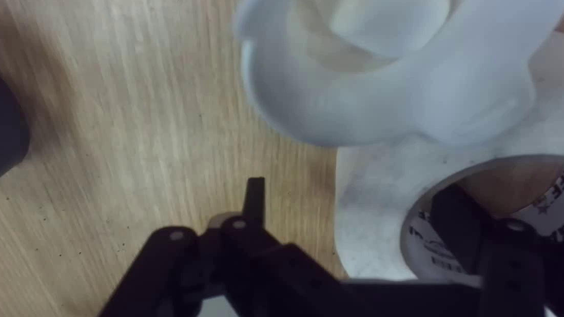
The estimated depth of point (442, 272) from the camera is 0.173 m.
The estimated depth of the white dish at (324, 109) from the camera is 0.112 m.
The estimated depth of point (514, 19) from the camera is 0.089 m.
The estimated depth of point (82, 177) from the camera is 0.239 m.
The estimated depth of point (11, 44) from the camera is 0.192 m.
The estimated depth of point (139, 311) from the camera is 0.084 m.
